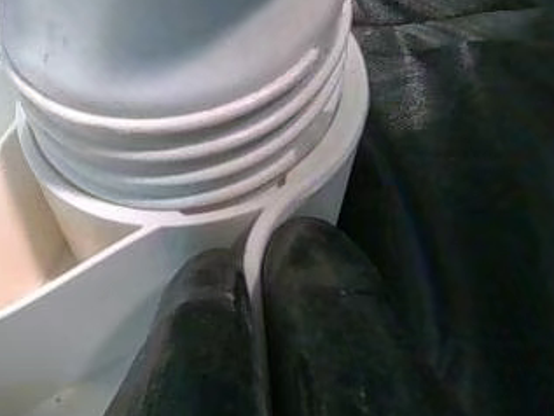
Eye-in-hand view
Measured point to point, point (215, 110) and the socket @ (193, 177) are 1 cm apart.
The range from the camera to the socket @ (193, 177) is 9 cm.
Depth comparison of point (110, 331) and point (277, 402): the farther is point (110, 331).
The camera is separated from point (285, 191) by 9 cm.
